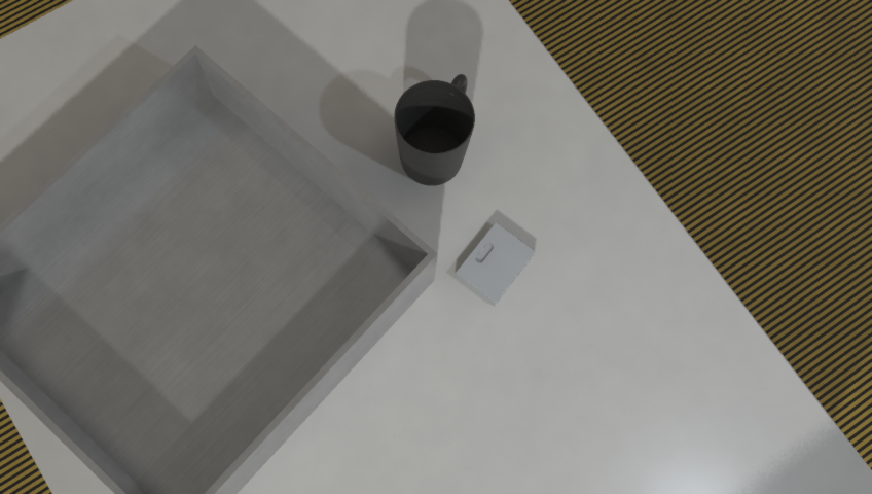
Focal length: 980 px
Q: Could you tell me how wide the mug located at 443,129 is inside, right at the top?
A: 6.8 centimetres.
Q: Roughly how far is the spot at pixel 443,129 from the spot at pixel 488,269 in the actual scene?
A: 14.7 centimetres.
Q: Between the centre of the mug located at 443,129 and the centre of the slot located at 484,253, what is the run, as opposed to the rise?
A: 11.1 centimetres.
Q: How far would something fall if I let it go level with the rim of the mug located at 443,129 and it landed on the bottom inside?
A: 8.8 centimetres.
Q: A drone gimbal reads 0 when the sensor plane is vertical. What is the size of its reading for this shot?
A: 73°.
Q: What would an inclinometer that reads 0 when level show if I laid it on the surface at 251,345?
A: 0°.
